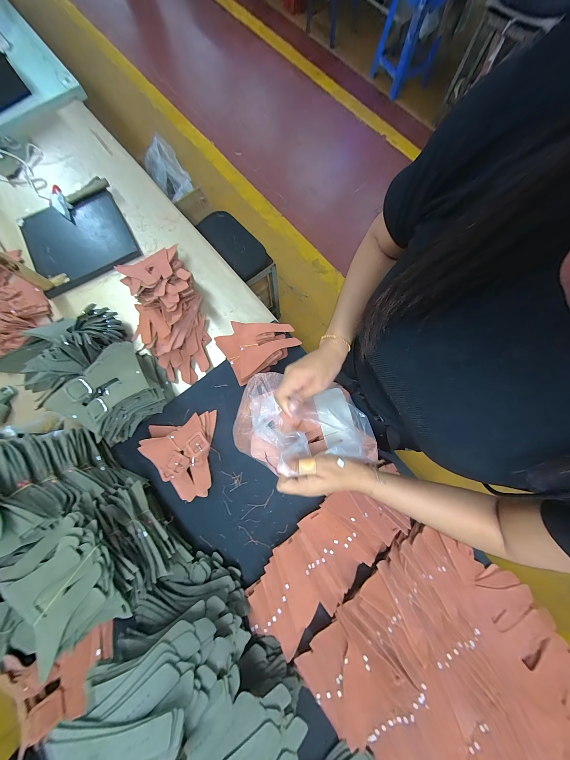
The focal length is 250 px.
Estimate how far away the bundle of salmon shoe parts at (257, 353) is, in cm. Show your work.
Opposite edges: (231, 367), (293, 327)
Physical span ≈ 19.5 cm
Span in the image = √((293 - 231)² + (367 - 327)²) = 74 px
Distance from the camera = focal length × physical span / span in the image = 250 × 19.5 / 74 = 65.9 cm
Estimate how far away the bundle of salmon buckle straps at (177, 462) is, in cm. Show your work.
Opposite edges: (192, 415), (192, 501)
Physical span ≈ 20.8 cm
Span in the image = 501 - 415 = 86 px
Distance from the camera = focal length × physical span / span in the image = 250 × 20.8 / 86 = 60.5 cm
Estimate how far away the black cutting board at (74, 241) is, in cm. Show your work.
Opposite edges: (31, 261), (125, 218)
Physical span ≈ 33.1 cm
Span in the image = √((125 - 31)² + (261 - 218)²) = 103 px
Distance from the camera = focal length × physical span / span in the image = 250 × 33.1 / 103 = 80.3 cm
